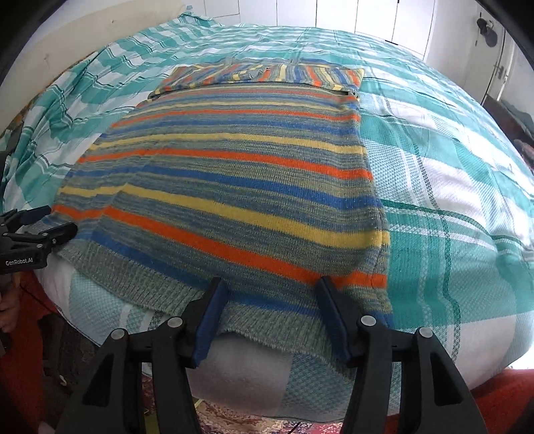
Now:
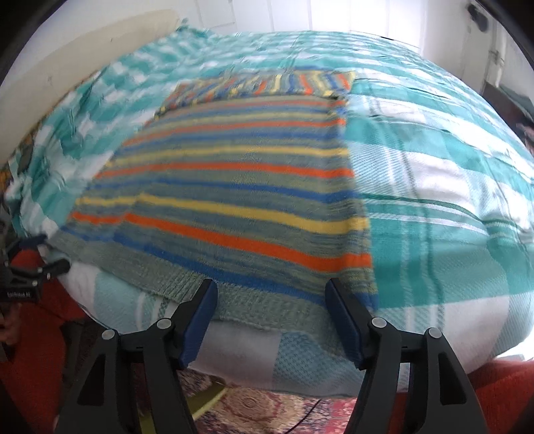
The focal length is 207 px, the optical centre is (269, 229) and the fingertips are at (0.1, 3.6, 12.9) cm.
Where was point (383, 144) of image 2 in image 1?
[399, 146]
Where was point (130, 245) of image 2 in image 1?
[111, 247]
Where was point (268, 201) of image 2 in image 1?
[275, 205]
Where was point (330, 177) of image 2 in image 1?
[347, 178]
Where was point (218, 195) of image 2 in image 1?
[215, 192]
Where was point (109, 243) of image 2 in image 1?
[88, 243]
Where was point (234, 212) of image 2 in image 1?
[234, 215]
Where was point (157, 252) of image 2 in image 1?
[141, 259]
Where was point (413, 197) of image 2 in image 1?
[431, 207]
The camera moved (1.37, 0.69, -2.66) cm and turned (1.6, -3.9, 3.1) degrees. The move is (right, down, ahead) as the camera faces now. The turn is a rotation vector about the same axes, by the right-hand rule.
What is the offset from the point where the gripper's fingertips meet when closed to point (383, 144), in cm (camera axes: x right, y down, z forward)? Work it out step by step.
Same point in image 1: (399, 146)
Lens distortion: too large to triangulate
Depth by eye ≈ 19.0 cm
Right of the camera ≈ 12.7 cm
Down from the camera ≈ -9.6 cm
From the fingertips = (right, down, depth) − fingertips = (12.7, -9.6, 19.0) − (0.1, 3.6, 12.9) = (12.6, -13.2, 6.1) cm
Is that point where the fingertips would close? no
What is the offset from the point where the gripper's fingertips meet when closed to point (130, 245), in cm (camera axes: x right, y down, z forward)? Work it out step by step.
Same point in image 1: (111, 247)
Lens distortion: too large to triangulate
Depth by eye ≈ 15.8 cm
Right of the camera ≈ -12.8 cm
Down from the camera ≈ 1.4 cm
From the fingertips = (right, down, depth) − fingertips = (-12.8, 1.4, 15.8) − (0.1, 3.6, 12.9) = (-12.9, -2.2, 2.9) cm
Is that point where the fingertips would close? no
